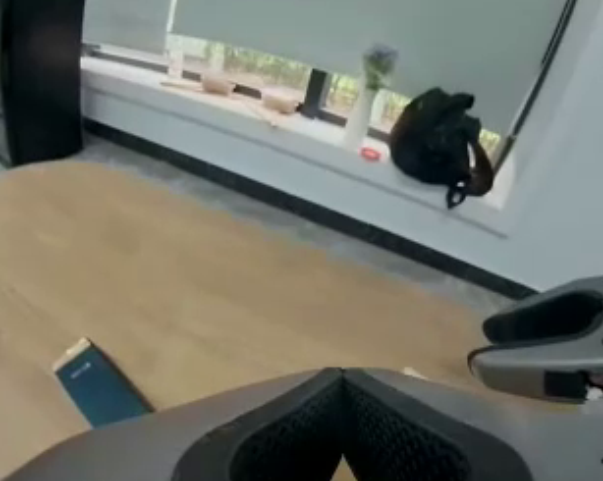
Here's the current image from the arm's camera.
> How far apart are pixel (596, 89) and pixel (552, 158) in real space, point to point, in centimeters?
About 30.7 centimeters apart.
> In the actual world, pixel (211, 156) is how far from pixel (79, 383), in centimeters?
Best guess: 127.2 centimeters.
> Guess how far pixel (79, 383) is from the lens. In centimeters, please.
It's about 20.3 centimeters away.
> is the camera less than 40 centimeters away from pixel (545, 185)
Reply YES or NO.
NO
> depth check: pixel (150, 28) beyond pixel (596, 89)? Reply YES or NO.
YES
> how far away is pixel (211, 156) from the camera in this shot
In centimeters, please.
The depth is 134.2 centimeters.
